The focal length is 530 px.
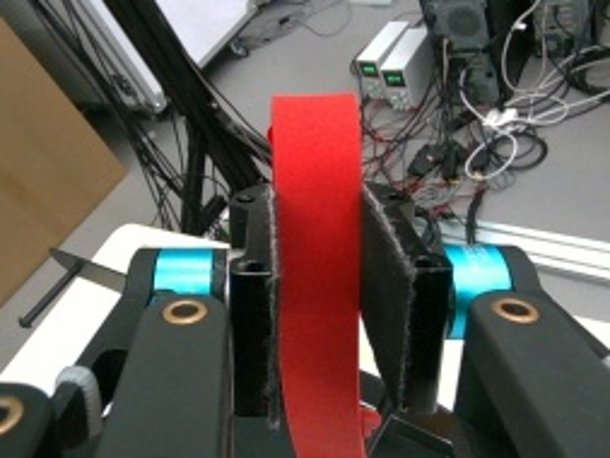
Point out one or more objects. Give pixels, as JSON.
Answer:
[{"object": "red strap", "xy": [314, 271]}]

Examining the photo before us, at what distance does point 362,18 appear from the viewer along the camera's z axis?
2.087 metres

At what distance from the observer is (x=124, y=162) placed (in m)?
2.052

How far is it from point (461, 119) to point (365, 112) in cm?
33.4

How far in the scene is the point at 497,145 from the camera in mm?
1334

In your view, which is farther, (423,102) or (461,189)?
(423,102)

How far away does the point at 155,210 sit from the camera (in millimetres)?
1776

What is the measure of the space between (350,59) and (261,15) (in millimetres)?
791

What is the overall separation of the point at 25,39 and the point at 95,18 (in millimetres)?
403

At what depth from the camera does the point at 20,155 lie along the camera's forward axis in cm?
167.3

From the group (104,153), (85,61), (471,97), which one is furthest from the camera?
(104,153)

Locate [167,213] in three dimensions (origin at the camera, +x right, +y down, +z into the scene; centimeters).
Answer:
(-37.2, -4.3, 138.8)

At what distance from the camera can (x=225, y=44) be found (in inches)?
87.75

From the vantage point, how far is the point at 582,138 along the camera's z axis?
49.86 inches

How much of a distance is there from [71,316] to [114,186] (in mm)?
1490

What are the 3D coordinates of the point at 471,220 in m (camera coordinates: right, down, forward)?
(0.372, -0.021, 1.217)

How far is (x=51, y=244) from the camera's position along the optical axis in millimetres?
1825

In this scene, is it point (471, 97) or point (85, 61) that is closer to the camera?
point (85, 61)
